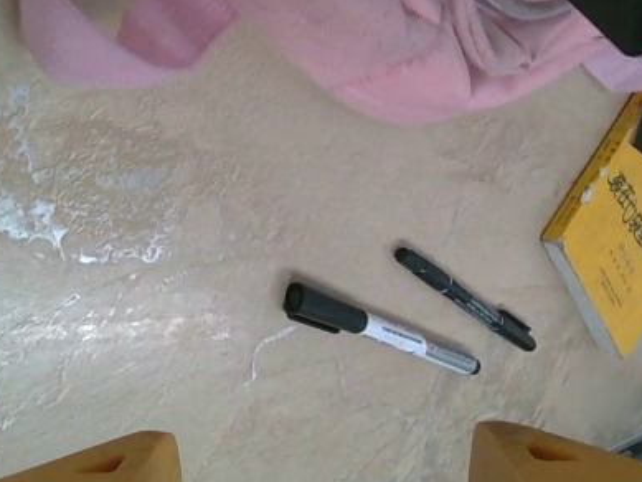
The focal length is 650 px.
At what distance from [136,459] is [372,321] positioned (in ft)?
0.66

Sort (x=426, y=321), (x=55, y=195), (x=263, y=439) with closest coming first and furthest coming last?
(x=55, y=195) → (x=263, y=439) → (x=426, y=321)

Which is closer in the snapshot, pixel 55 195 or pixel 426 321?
pixel 55 195

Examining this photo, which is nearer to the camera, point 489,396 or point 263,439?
point 263,439

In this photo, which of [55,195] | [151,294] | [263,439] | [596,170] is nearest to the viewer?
[55,195]

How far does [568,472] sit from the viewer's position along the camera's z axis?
0.07 m

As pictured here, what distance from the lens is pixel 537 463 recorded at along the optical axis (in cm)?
7.7

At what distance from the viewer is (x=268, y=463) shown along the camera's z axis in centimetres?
27.1

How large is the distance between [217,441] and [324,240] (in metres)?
0.09

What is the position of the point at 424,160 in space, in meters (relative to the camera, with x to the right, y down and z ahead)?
(0.045, -0.035, 0.276)

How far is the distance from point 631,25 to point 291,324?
15.6 cm

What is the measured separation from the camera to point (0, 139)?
0.17 meters

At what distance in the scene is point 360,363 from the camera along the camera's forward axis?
0.950 ft

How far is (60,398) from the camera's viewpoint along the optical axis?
0.661 feet

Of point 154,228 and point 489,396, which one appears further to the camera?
point 489,396

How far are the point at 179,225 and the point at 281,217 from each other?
4.1 cm

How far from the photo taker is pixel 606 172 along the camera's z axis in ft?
1.18

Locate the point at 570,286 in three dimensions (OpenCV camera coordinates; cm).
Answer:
(14.9, 2.7, 38.6)

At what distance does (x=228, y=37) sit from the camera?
199 mm

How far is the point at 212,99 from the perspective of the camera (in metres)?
0.20

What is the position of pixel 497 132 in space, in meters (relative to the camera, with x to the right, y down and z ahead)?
(0.083, -0.051, 0.304)

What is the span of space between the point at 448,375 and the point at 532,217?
9.5 centimetres

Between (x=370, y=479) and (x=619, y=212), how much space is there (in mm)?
212
